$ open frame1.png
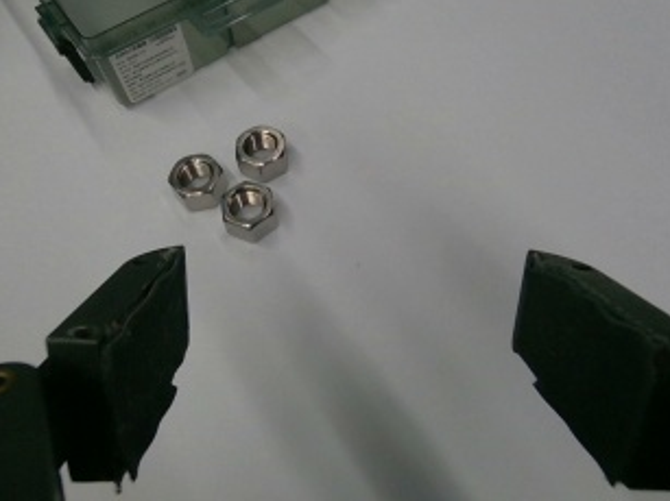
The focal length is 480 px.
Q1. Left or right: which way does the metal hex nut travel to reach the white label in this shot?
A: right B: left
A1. B: left

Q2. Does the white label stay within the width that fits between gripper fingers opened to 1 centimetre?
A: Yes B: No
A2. B: No

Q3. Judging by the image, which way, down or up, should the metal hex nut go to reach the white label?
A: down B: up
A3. B: up

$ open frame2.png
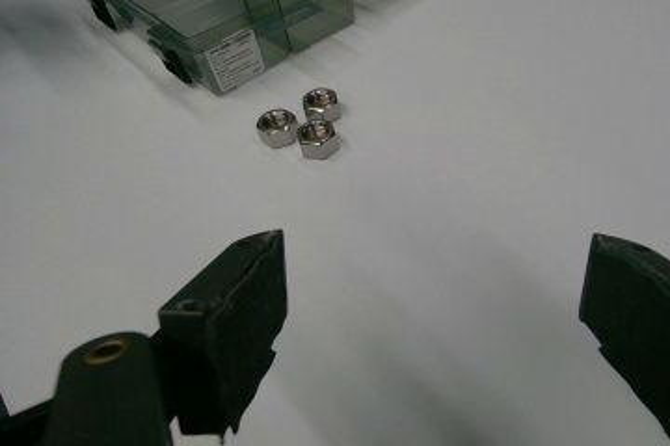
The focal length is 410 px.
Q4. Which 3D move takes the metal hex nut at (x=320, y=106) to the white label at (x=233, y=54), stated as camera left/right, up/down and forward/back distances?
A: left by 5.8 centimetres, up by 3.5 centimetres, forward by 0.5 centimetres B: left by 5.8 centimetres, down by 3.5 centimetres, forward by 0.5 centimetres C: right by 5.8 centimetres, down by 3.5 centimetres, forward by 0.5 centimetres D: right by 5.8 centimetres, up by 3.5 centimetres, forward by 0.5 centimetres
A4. A: left by 5.8 centimetres, up by 3.5 centimetres, forward by 0.5 centimetres

